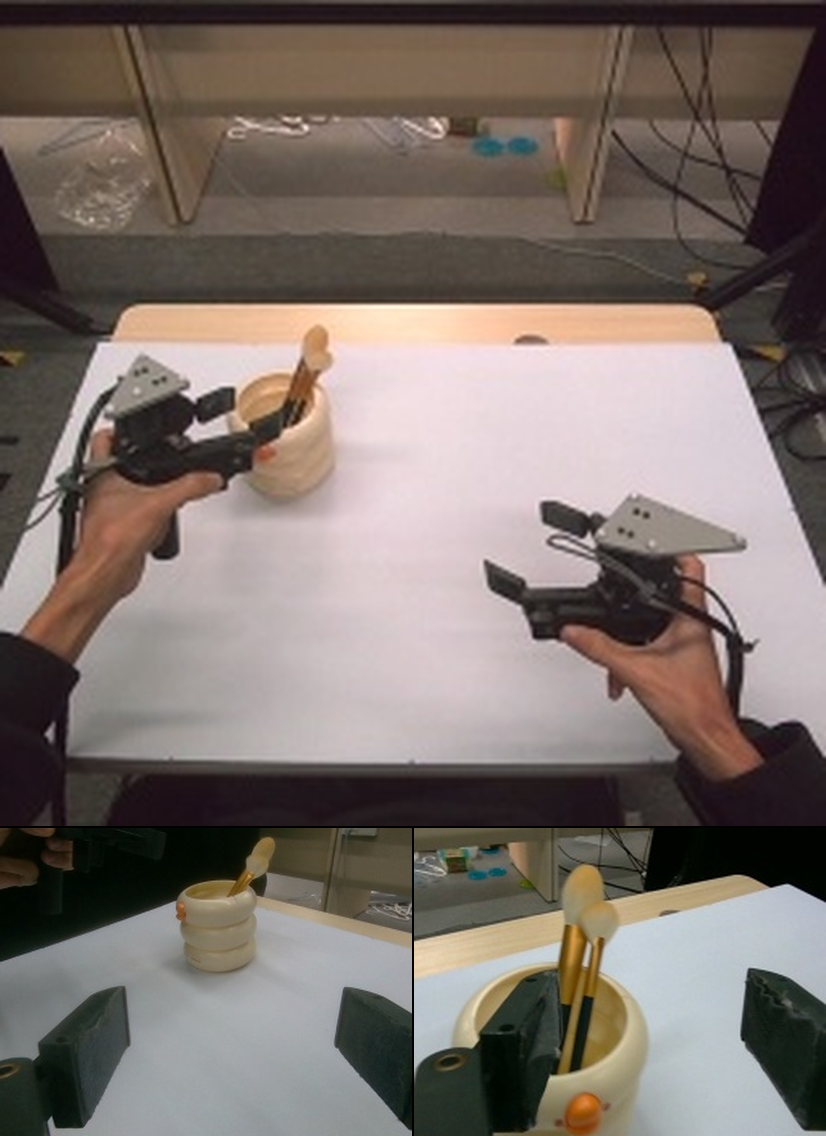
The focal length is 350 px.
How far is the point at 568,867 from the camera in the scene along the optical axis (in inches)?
81.67

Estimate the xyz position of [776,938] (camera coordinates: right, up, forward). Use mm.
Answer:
(209, 58, 462)

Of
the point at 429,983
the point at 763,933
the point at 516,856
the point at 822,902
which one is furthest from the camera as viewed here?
the point at 516,856

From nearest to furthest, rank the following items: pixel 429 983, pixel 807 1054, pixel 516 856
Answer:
pixel 807 1054, pixel 429 983, pixel 516 856

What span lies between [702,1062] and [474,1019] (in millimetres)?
189

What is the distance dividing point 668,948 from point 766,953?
12.6 centimetres

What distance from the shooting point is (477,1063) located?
0.224ft

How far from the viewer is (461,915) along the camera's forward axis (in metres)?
1.632

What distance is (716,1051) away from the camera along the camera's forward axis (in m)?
0.304

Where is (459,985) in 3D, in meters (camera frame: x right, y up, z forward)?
(-0.150, -0.003, 0.331)

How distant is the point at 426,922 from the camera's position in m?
1.563

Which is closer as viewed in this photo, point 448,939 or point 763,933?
point 448,939

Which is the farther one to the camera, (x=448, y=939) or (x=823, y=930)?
(x=823, y=930)

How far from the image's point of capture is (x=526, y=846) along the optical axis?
1.836 meters

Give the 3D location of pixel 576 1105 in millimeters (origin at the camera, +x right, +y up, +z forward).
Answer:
(-19, -54, 154)

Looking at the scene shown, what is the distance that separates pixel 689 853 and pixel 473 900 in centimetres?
107.9

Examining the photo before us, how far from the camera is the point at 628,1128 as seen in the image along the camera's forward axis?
23.2 centimetres

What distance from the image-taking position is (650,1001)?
13.50 inches

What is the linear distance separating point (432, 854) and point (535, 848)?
0.790 meters

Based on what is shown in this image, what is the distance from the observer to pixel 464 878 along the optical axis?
1.915m

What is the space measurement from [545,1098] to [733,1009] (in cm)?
24.3

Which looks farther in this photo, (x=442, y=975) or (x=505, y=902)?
(x=505, y=902)
